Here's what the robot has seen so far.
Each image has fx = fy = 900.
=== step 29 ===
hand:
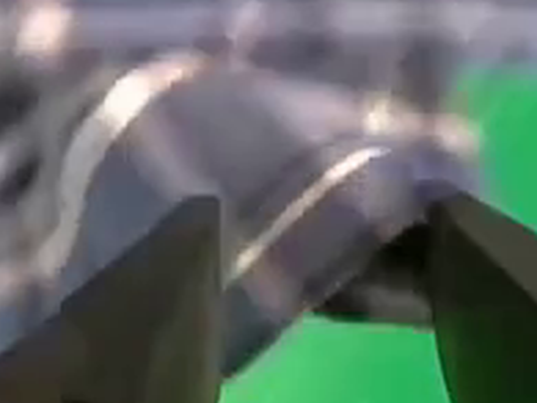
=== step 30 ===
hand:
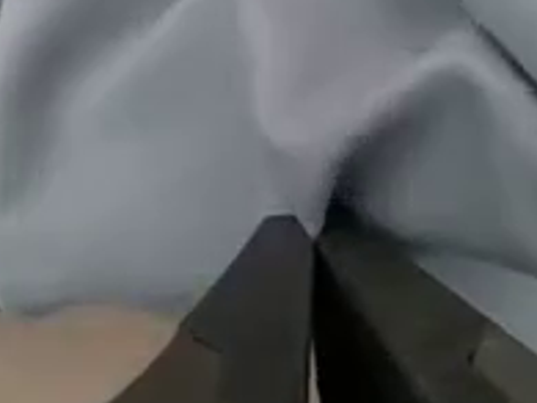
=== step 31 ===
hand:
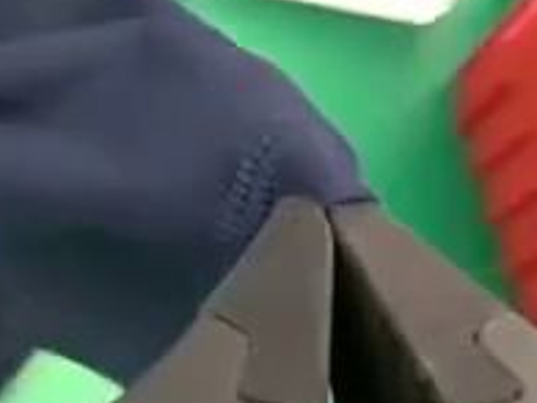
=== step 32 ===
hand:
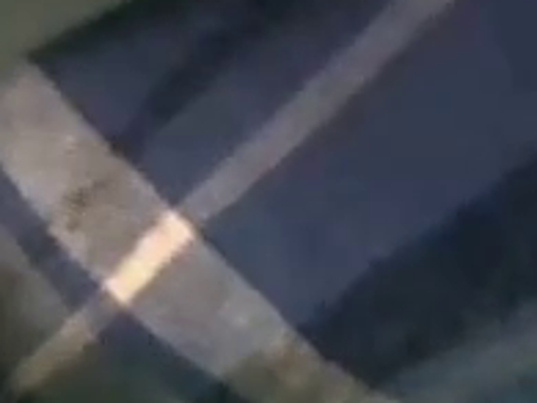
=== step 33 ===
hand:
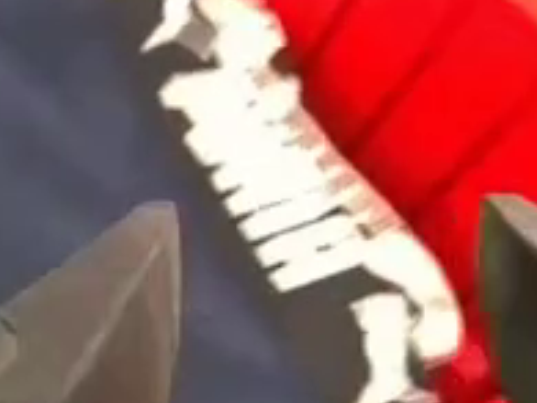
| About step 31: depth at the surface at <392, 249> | 0.089 m |
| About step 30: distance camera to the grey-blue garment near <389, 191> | 0.109 m |
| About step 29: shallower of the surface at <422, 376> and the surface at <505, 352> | The surface at <505, 352> |
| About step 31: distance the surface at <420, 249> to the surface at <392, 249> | 0.003 m |
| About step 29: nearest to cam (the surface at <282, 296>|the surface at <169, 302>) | The surface at <169, 302> |
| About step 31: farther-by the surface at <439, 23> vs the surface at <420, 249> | 0.518 m |
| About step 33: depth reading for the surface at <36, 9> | 0.251 m |
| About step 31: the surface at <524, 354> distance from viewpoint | 0.069 m |
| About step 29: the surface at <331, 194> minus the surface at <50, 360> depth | 0.040 m |
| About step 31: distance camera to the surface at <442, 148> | 0.563 m |
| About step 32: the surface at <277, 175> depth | 0.052 m |
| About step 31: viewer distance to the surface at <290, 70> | 0.543 m |
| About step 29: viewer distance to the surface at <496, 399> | 0.088 m |
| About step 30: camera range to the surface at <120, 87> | 0.117 m |
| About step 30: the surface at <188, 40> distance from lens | 0.114 m |
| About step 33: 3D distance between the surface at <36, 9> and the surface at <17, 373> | 0.204 m |
